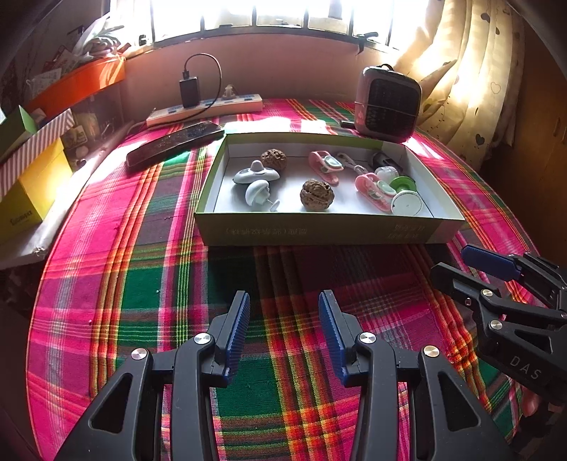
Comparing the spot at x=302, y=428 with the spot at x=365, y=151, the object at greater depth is the spot at x=365, y=151.
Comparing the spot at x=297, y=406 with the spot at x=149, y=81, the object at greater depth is the spot at x=149, y=81.
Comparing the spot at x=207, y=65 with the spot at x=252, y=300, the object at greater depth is the spot at x=207, y=65.
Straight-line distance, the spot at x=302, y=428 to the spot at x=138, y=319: thirteen centimetres.
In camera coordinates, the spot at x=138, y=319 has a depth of thirteen centimetres.
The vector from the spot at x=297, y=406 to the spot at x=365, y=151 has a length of twenty-eight centimetres.
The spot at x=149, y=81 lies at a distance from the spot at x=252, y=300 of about sixty-four centimetres.
